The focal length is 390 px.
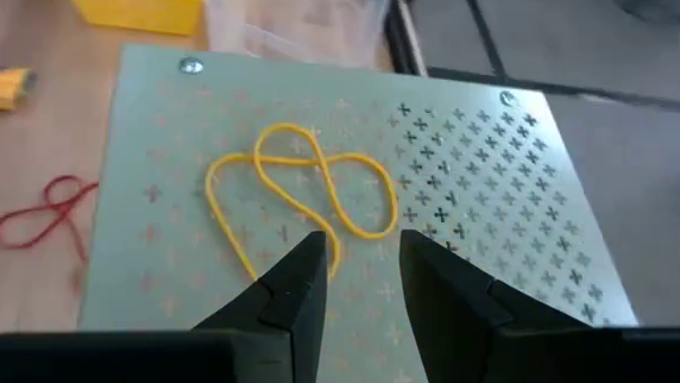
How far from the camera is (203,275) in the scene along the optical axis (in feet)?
0.440

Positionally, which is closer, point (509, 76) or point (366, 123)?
point (366, 123)

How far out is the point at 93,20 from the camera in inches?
12.91

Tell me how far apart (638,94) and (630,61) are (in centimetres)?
25.2

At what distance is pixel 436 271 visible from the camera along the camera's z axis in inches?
3.18

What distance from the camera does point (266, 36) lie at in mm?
389

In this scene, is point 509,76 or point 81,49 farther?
point 509,76

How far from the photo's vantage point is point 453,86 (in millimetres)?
213

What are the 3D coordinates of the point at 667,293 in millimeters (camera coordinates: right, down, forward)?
(1295, 402, 1542)

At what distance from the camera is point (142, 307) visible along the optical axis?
0.124m

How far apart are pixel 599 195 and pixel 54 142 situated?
1904 mm

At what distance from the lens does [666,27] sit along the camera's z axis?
251.3 centimetres

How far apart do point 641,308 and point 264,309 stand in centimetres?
185.9

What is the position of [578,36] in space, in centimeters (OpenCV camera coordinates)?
(132.4, -86.2, 214.1)

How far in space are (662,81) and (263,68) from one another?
9.331ft

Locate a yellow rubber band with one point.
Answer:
(278, 190)

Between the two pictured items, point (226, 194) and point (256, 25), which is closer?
point (226, 194)

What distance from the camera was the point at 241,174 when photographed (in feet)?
0.505
